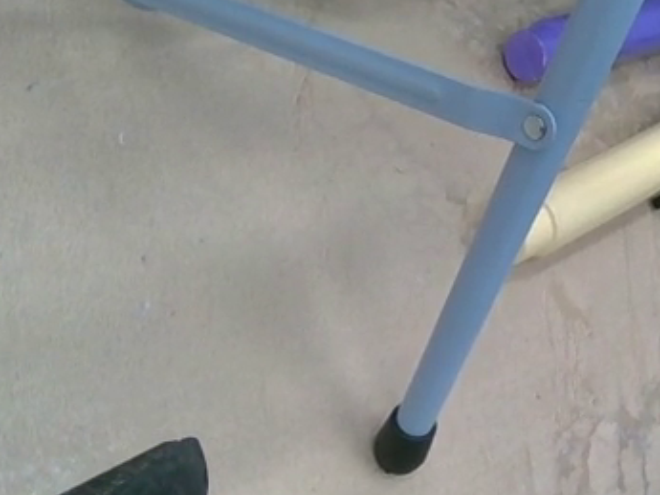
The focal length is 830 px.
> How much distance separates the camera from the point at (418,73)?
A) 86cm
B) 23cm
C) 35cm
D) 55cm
B
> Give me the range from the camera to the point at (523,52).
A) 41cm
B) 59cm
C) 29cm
A
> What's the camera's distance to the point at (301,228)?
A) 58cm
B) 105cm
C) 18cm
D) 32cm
D
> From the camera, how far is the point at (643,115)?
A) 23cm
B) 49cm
B
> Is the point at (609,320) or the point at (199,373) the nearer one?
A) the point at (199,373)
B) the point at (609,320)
A
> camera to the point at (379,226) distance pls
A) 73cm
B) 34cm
B
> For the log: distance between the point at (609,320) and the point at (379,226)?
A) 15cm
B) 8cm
A
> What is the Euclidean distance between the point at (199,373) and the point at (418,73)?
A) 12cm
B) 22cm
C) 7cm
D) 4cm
A
